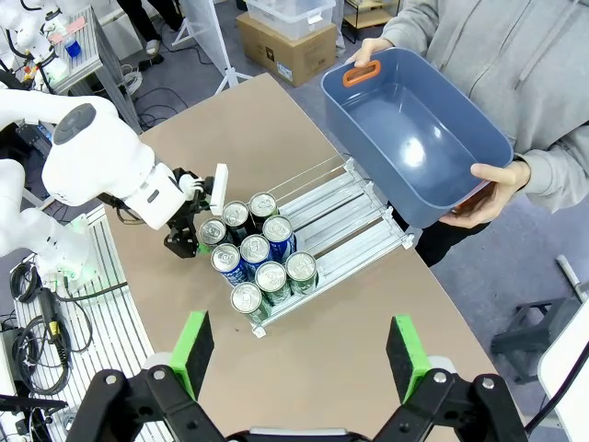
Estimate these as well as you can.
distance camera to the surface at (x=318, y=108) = 198.6 cm
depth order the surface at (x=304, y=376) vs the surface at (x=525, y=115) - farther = The surface at (x=304, y=376)
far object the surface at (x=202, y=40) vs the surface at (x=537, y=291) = The surface at (x=202, y=40)
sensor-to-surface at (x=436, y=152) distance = 54.8 cm
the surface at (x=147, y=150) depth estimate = 42.3 cm
